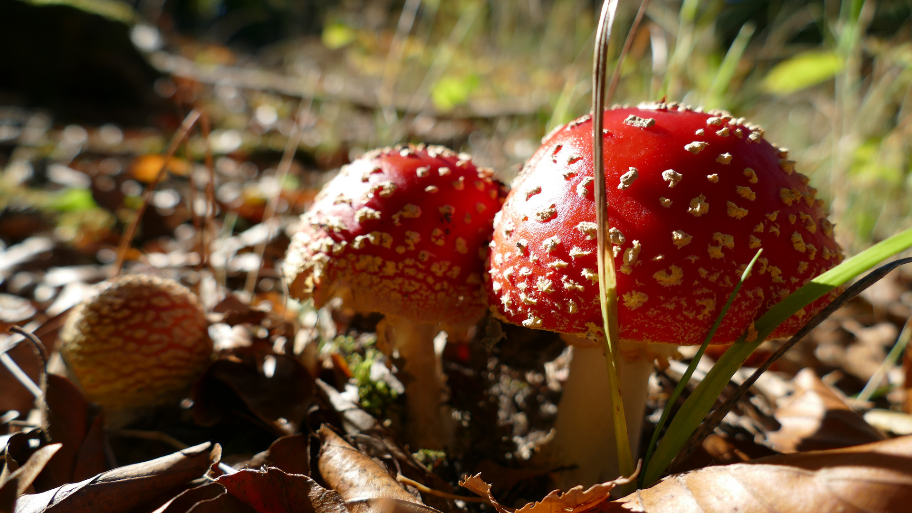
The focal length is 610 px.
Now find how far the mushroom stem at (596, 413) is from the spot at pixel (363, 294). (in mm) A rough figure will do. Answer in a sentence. My estimate is 61 mm.
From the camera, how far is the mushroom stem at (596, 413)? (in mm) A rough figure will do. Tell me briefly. Close to 143 mm.
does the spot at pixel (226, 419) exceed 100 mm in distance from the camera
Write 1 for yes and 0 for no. 1
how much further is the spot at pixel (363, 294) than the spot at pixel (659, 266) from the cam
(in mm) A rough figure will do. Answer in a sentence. My estimate is 28 mm.
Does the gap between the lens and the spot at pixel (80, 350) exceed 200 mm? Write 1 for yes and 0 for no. 0
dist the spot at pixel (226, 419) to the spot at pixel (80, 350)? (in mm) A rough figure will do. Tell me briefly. Approximately 39 mm.
